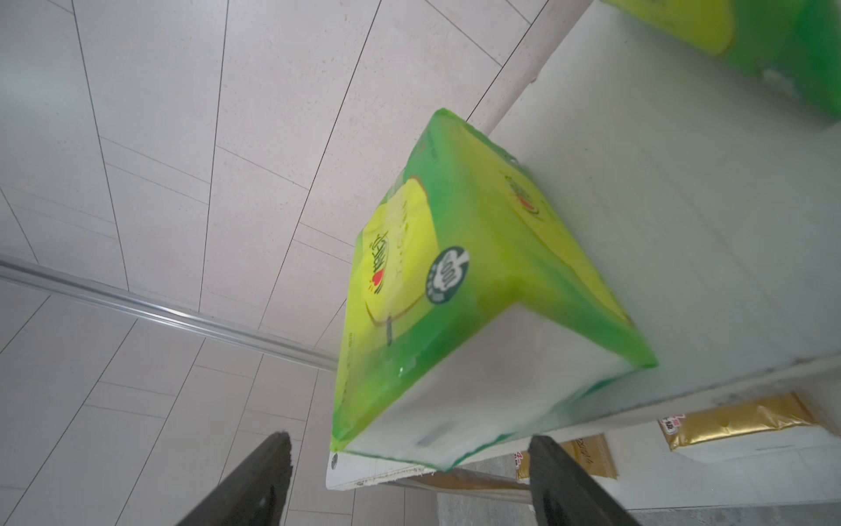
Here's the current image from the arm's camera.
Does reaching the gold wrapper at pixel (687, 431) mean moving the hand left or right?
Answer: right
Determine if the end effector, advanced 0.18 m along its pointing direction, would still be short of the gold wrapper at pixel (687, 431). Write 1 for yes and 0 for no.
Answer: 0
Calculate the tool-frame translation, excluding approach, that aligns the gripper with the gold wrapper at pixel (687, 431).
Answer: right: 0.222 m, then down: 0.117 m
